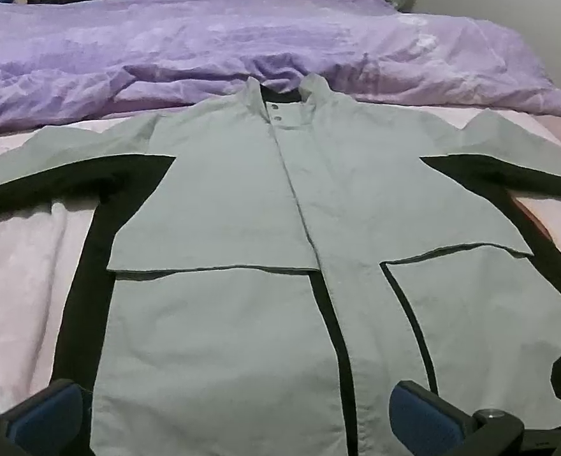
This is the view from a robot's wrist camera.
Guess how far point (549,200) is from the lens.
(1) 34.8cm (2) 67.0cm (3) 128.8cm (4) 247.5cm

(2)

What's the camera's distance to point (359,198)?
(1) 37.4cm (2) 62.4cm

(2)

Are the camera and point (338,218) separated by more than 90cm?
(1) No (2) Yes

(1)

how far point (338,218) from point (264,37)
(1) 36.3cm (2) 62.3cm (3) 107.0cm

(2)

